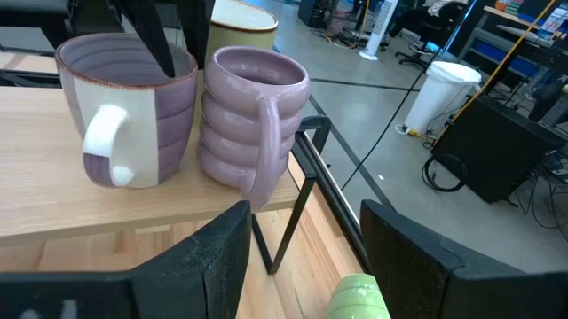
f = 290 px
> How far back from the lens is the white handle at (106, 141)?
16.7 cm
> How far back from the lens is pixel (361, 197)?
190.6 cm
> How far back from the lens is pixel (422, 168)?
236.7 cm
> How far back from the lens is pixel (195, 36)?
21.4 cm
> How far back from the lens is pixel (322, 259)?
40.1 cm
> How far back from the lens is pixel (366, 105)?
295.7 cm
